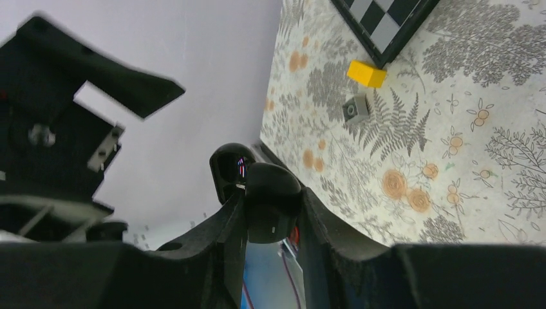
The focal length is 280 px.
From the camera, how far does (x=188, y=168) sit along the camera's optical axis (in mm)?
804

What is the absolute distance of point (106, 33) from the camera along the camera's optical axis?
0.594 metres

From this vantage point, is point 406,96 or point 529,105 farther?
point 406,96

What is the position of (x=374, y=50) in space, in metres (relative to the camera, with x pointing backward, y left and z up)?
(-0.373, -0.133, 0.144)

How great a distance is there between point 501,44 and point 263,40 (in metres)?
0.575

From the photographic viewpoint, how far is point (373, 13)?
37.4 cm

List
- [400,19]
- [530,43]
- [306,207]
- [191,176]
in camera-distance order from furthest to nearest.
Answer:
[191,176], [400,19], [530,43], [306,207]

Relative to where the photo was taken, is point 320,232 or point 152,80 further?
point 152,80

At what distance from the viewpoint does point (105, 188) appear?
728 mm

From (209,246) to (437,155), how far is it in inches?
12.44

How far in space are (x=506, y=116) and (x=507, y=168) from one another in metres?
0.048

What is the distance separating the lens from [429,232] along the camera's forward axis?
1.060 feet

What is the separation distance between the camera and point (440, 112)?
0.310 meters

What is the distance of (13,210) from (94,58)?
0.113 meters

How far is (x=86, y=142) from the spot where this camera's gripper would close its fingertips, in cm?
17.2

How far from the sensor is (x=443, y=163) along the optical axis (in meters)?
0.308

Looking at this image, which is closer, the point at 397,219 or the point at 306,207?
the point at 306,207

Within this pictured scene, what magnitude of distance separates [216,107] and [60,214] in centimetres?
62.4

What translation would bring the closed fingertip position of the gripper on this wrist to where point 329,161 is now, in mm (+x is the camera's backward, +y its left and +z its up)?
(-348, -98, 11)

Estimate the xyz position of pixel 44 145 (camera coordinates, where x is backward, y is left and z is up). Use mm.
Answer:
(-204, 172, 9)

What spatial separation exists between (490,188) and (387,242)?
0.504ft

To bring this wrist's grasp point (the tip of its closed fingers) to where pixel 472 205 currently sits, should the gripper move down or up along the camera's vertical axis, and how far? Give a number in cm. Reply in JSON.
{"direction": "down", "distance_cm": 3.1}

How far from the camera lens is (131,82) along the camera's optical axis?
20.0cm

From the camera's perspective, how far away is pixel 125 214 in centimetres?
78.1

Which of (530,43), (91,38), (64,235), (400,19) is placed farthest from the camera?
(91,38)

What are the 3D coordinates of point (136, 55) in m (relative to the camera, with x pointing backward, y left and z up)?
(-0.634, 0.319, 0.236)

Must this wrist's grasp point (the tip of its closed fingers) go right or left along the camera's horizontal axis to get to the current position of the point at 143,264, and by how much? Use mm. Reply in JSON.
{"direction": "left", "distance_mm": 16}
